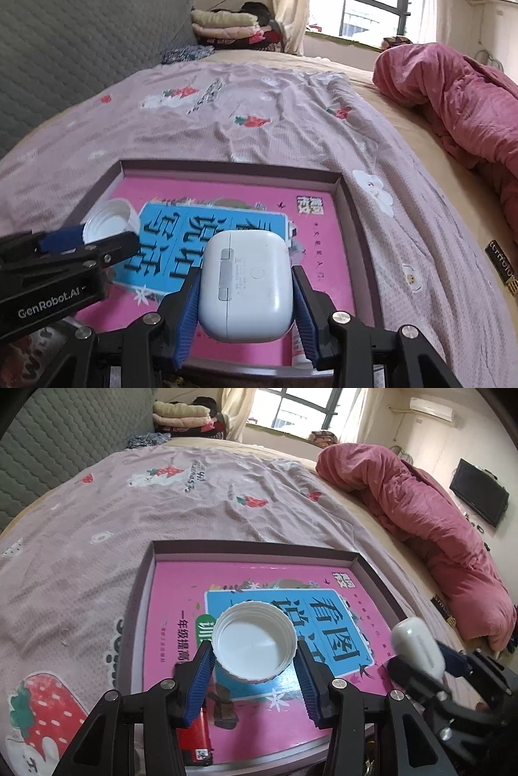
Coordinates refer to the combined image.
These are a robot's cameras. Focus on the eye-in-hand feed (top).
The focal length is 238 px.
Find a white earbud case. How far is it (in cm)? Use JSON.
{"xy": [245, 285], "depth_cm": 10.0}
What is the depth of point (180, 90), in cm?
59.9
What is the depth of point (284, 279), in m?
0.10
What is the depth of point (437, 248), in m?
0.22
